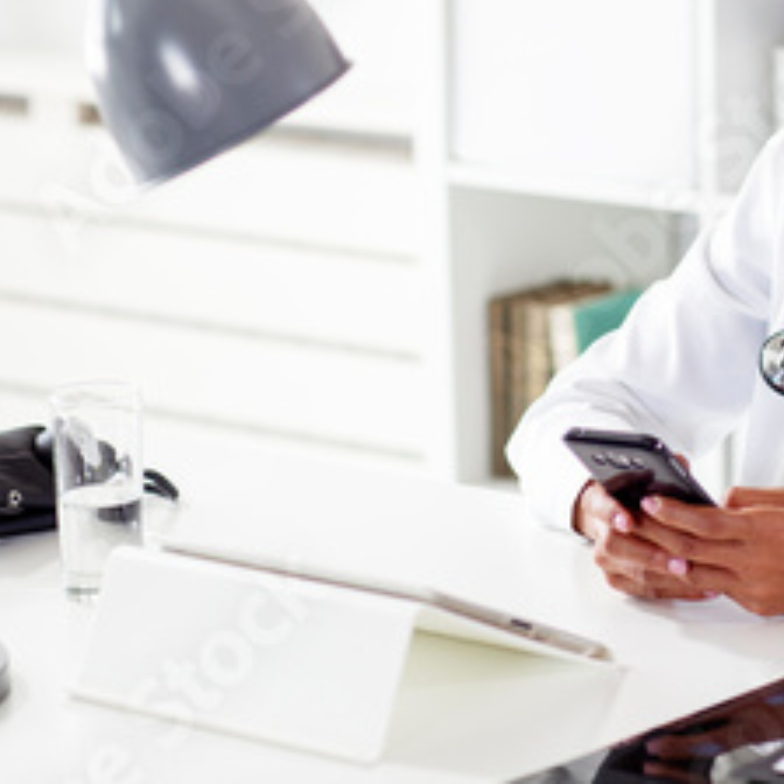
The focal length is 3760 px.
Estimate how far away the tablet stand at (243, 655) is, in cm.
225.8
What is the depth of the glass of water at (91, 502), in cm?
247.2
